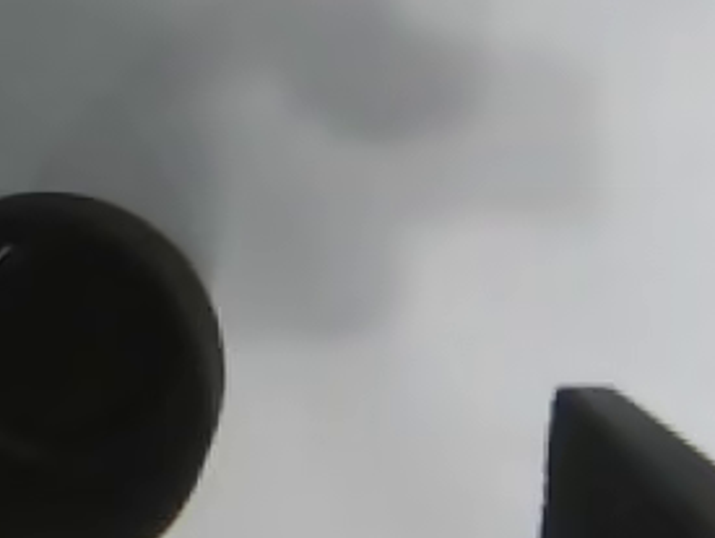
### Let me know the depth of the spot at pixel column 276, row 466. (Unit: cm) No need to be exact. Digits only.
24

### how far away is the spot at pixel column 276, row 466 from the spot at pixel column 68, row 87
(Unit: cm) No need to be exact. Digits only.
8

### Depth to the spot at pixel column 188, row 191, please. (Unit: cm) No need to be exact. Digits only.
23

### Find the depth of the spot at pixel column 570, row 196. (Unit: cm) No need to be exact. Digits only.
22

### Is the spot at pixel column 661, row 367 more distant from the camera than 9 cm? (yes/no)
Yes.

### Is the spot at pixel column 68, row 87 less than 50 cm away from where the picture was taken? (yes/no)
Yes.

